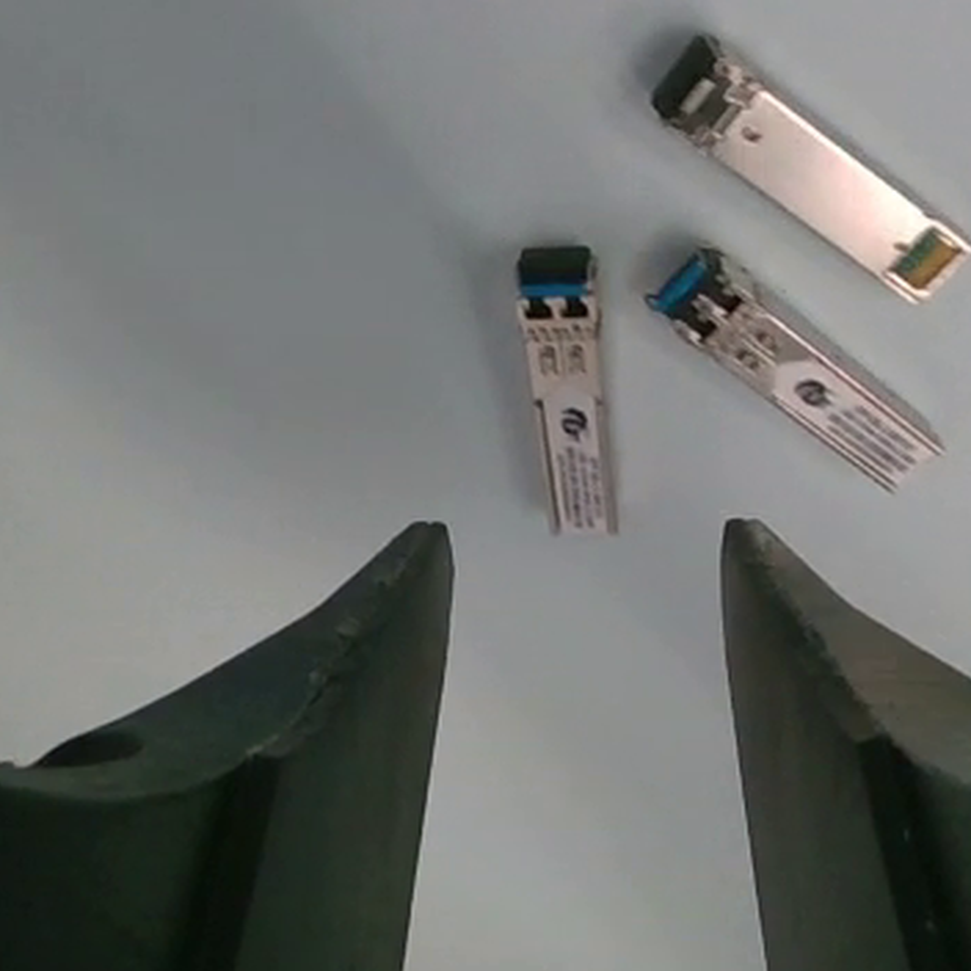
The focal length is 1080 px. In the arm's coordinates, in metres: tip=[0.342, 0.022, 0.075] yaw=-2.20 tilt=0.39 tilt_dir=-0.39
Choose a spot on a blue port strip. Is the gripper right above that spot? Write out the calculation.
Blue port strip: pixel (677, 288)
Spot straight below the gripper: (612, 387)
Error right in the picture ≈ 0.010 m
Error up in the picture ≈ 0.020 m
Picture right, in the arm's axes = (cos(yaw), sin(yaw)) = (cos(-2.20), sin(-2.20)) = (-0.589, -0.808)
Picture up, in the arm's axes = (-sin(yaw), cos(yaw)) = (0.808, -0.589)
Move = error right × picture right + error up × picture up = 0.010 × (-0.589, -0.808) + 0.020 × (0.808, -0.589) = (0.010, -0.020) m
New position = tip + move = (0.342, 0.022) + (0.010, -0.020) = (0.352, 0.002) m
Distance to move = √(0.010² + (-0.020)²) = 0.022 m
Lined up (within 0.02 m)? 0.022 ≥ 0.02, so no
